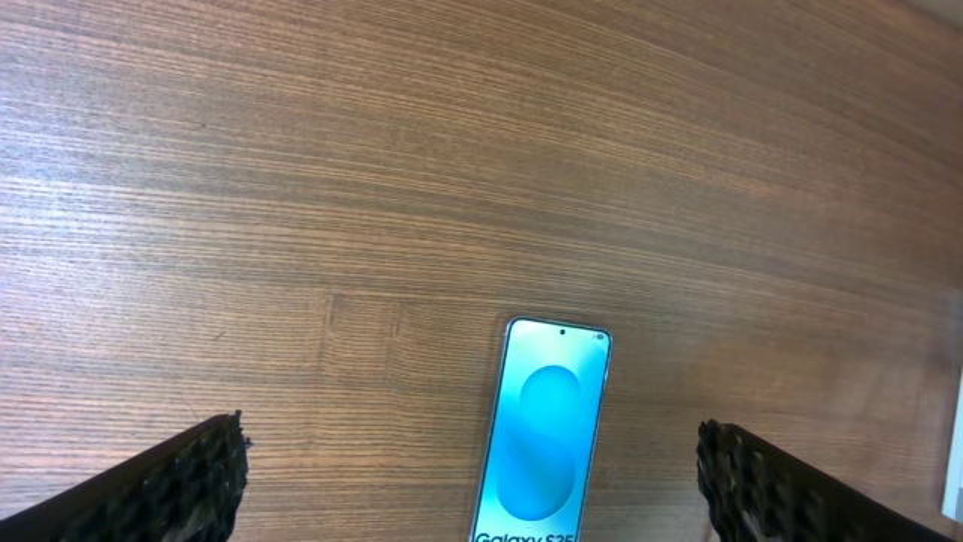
Break down the path from the hand to the phone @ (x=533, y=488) into its three gripper-frame parts.
Right: 3.1 centimeters, then down: 17.3 centimeters, then forward: 13.5 centimeters.

